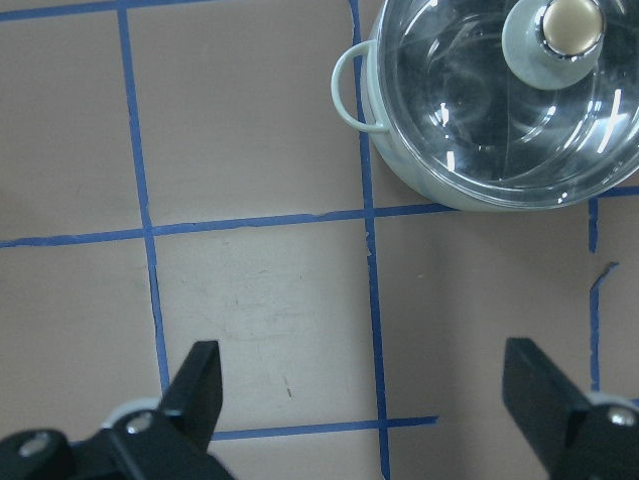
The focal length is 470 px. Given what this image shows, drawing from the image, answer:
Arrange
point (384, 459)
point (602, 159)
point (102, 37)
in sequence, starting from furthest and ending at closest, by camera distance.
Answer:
1. point (384, 459)
2. point (102, 37)
3. point (602, 159)

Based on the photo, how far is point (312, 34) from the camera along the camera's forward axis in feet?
1.598

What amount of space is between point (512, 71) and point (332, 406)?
0.385 metres

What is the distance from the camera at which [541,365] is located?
0.123 m

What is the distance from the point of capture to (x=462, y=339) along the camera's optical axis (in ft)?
1.691

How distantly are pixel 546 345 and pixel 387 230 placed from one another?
217 millimetres

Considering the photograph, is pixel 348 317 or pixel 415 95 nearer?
pixel 415 95

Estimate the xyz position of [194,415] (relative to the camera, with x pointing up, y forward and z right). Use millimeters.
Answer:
(-44, 118, -31)

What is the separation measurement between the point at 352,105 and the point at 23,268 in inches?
15.68

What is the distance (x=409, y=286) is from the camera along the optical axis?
0.511 m

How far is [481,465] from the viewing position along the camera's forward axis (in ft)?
1.737

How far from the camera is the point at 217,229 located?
0.510 m

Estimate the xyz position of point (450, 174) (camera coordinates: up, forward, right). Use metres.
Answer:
(0.053, 0.379, 0.105)

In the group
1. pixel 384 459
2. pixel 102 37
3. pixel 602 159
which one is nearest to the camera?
pixel 602 159

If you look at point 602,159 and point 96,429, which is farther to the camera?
point 96,429

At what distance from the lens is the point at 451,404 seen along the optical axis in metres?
0.523

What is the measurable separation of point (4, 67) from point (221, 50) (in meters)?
0.230

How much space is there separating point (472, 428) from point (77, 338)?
45.1 centimetres

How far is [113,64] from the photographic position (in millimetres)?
495

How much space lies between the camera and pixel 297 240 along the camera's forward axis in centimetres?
50.9

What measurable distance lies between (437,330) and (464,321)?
0.030 meters

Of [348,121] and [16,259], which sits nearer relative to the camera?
[348,121]

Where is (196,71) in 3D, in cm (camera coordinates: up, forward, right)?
(17.6, 49.4, -12.9)
